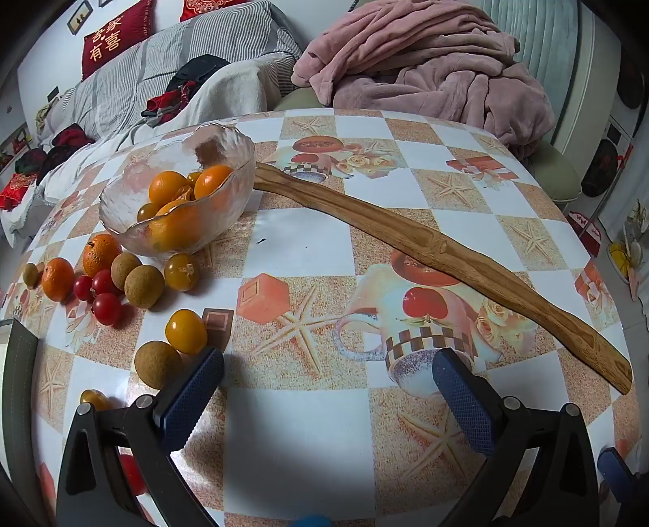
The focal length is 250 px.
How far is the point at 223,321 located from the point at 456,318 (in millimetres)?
128

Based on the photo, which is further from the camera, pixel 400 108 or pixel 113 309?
pixel 400 108

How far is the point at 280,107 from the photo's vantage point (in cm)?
53.4

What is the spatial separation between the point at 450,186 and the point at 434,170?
2.7 centimetres

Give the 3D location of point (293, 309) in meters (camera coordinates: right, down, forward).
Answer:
(-0.018, 0.017, 0.130)

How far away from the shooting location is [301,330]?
12.3cm

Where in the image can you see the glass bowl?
(122, 203)

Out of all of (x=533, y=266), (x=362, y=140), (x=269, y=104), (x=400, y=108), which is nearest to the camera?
(x=533, y=266)

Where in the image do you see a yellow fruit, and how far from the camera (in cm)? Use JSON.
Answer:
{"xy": [185, 331], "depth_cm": 10.3}

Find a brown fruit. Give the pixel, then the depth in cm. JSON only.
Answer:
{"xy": [157, 364], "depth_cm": 9.0}

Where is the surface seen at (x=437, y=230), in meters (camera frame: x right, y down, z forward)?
(0.080, -0.034, 0.168)

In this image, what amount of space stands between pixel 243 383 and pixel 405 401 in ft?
0.249

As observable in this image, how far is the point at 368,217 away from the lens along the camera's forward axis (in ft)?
0.527

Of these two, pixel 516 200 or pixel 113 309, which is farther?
pixel 516 200

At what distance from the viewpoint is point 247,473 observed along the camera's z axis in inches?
3.17

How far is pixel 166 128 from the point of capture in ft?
1.918

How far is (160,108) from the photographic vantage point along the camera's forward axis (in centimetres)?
57.9

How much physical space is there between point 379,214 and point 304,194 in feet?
0.186

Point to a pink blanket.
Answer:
(426, 65)

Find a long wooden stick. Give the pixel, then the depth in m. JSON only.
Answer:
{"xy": [442, 253], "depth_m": 0.141}

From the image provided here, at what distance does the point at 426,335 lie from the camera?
120mm

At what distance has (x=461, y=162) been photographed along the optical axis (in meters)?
0.230
